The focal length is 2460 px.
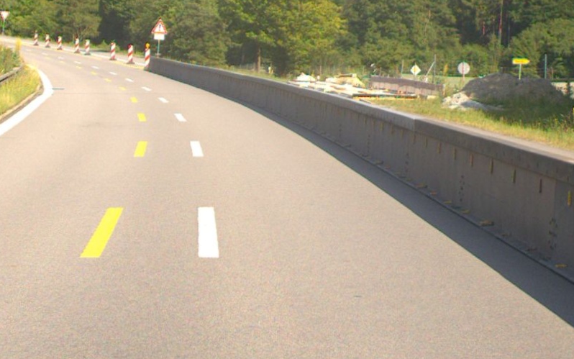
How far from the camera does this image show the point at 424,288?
15982 mm

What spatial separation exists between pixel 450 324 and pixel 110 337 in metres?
2.05

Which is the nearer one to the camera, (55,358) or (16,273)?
(55,358)

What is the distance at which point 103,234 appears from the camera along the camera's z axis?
66.3ft

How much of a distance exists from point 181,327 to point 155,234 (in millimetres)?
6610

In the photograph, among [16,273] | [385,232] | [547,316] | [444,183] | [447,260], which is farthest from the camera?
[444,183]

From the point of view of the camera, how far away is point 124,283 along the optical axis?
1619cm

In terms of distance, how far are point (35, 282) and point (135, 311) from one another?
1.95m

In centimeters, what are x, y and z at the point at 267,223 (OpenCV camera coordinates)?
(-17, 38, 2184)

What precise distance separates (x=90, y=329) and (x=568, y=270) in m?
4.92

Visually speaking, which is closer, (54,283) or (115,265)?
(54,283)

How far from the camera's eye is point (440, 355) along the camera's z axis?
12459 millimetres

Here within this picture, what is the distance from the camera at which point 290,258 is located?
1825 cm

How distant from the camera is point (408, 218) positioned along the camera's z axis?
2240cm

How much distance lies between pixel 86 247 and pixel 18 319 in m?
5.11

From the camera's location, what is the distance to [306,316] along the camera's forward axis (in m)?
14.3

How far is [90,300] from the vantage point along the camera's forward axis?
15166mm

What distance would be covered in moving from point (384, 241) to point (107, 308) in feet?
18.1

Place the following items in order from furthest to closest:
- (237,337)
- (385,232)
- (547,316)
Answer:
1. (385,232)
2. (547,316)
3. (237,337)

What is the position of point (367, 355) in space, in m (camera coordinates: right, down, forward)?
(0.40, 0.88, 12.44)

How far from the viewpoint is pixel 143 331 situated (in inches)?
537

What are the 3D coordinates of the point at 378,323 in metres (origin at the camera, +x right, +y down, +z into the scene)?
(0.51, 0.80, 13.88)
